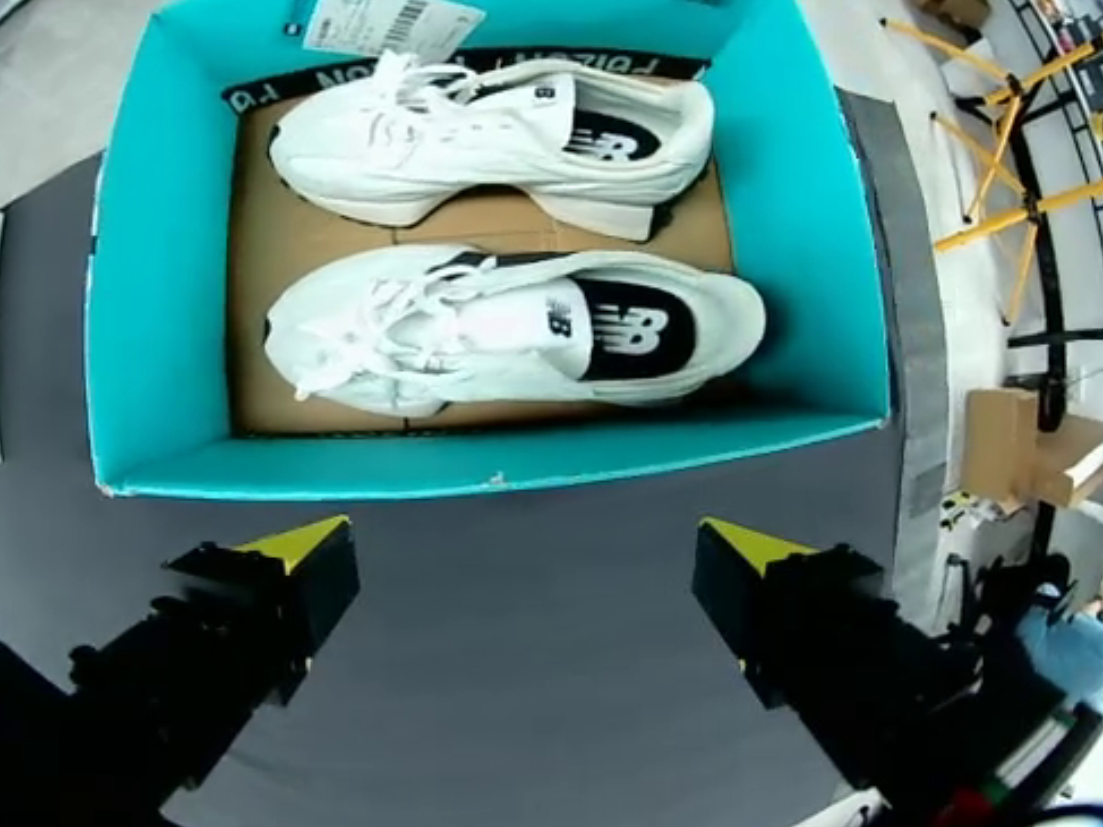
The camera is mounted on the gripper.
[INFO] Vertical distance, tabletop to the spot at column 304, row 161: 5.9 centimetres.
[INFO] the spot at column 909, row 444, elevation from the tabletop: 0.0 centimetres.
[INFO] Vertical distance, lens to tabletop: 33.2 centimetres.
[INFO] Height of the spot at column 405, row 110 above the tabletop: 9.8 centimetres.
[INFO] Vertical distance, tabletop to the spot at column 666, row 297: 5.8 centimetres.
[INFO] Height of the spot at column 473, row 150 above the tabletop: 9.5 centimetres.
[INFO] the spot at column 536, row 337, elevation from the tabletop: 9.1 centimetres.
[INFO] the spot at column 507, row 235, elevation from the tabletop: 0.0 centimetres.
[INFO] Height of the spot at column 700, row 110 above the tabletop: 12.3 centimetres.
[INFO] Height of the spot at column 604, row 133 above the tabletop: 4.8 centimetres.
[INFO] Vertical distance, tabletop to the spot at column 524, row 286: 8.6 centimetres.
